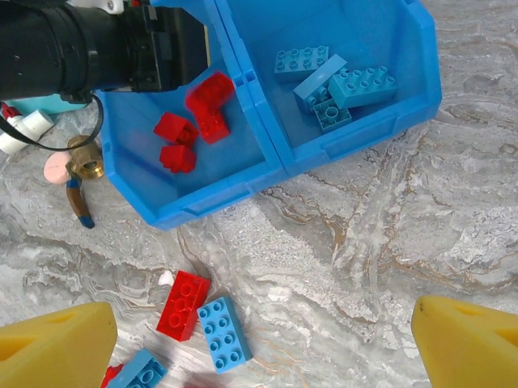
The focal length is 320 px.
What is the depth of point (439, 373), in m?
0.082
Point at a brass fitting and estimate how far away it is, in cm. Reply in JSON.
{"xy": [85, 162], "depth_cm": 41.2}
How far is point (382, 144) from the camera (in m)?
0.337
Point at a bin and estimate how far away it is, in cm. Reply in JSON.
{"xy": [210, 198], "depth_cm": 32.1}
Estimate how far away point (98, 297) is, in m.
0.382
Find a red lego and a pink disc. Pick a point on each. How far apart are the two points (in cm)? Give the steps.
Red lego: pixel (183, 304), depth ≈ 33.1 cm
Pink disc: pixel (55, 168), depth ≈ 44.9 cm
Gap across the image ≈ 26.2 cm
Depth gap = 44.9 - 33.1 = 11.8 cm
Distance = √(gap across the image² + depth gap²) = √(26.2² + 11.8²) = 28.7 cm
